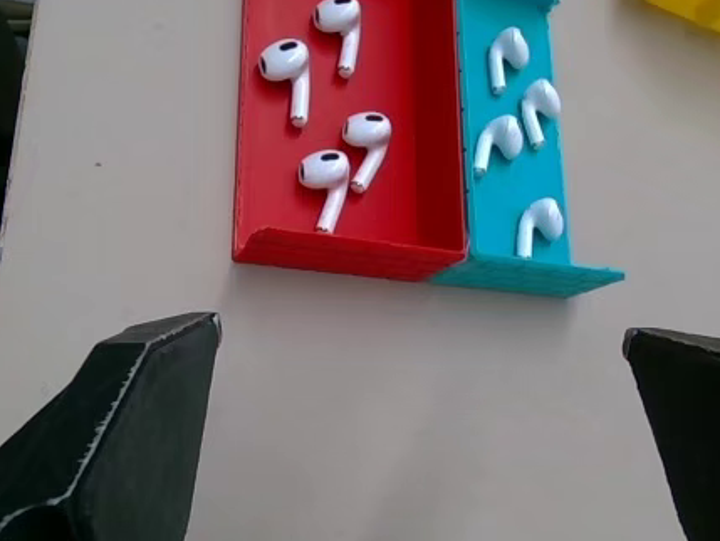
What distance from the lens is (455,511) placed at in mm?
234

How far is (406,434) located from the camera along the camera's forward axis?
0.235 meters

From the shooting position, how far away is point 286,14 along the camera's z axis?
25.9 cm

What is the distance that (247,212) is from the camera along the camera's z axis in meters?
0.231

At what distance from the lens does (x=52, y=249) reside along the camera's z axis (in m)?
0.205

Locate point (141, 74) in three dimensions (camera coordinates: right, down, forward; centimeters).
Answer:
(-7.5, -6.7, 23.2)

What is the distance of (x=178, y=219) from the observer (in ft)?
0.734

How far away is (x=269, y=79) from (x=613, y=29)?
0.198 meters

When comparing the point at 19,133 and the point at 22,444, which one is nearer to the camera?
the point at 22,444

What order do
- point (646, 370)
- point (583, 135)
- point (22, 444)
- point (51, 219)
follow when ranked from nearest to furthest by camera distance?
point (22, 444) < point (646, 370) < point (51, 219) < point (583, 135)

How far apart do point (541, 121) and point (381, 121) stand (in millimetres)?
89

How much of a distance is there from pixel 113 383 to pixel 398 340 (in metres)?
0.180

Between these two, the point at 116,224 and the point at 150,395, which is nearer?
the point at 150,395

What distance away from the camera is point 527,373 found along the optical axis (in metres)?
0.262

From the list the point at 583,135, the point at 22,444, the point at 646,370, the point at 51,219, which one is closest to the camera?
the point at 22,444

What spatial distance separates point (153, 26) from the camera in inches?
9.39

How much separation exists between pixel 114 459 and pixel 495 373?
209 mm

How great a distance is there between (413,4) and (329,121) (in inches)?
2.75

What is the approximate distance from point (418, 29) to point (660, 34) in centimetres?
16.2

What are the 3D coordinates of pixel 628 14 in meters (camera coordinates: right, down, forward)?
(0.142, -0.135, 0.349)

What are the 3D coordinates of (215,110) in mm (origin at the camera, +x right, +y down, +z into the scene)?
(-51, -57, 239)

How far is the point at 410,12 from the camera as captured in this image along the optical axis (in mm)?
280

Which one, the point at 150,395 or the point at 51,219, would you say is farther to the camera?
the point at 51,219
